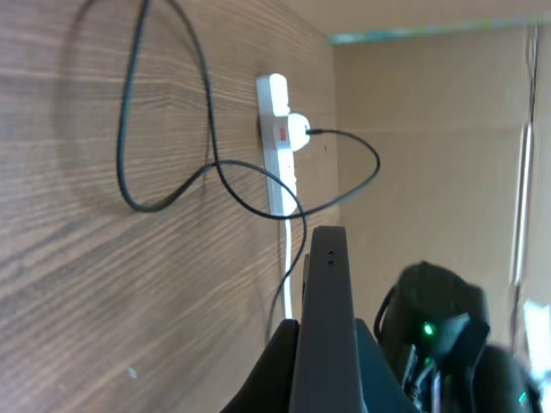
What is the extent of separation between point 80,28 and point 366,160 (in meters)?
0.76

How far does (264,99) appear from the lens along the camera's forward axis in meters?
0.53

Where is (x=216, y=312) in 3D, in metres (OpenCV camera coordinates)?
(-0.067, 0.122, 0.436)

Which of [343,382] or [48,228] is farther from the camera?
[48,228]

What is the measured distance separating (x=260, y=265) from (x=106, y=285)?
268mm

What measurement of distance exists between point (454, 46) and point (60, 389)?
0.92 metres

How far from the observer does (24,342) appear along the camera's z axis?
0.24 meters

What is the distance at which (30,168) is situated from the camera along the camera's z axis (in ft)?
0.80

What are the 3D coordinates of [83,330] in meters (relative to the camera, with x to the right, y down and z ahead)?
(-0.136, 0.089, 0.278)

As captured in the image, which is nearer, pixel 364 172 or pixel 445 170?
pixel 445 170

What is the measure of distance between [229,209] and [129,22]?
8.71 inches

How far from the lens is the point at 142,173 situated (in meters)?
0.33

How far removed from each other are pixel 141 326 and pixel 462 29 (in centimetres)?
87.1

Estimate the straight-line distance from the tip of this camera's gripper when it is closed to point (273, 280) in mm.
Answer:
495

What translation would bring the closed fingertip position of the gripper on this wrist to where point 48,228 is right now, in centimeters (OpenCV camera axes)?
(-15.4, -1.9, 16.0)

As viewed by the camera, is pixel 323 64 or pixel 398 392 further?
pixel 323 64

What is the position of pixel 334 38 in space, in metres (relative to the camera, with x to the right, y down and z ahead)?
(0.141, -0.399, 0.874)

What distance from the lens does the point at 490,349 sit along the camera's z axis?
0.997 ft

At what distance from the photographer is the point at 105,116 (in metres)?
0.29

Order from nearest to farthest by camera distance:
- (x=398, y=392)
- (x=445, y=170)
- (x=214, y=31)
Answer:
(x=398, y=392) < (x=214, y=31) < (x=445, y=170)

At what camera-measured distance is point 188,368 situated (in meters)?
0.39

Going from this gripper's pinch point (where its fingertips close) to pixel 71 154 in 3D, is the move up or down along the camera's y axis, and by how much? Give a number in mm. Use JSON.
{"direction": "up", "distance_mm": 70}

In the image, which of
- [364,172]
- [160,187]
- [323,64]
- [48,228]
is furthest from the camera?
[364,172]

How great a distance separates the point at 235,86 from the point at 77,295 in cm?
30.5

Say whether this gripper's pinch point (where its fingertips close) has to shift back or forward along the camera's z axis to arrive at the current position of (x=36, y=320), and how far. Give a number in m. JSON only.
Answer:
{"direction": "forward", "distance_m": 0.152}

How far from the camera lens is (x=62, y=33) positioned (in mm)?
262

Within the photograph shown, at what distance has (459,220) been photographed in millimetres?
884
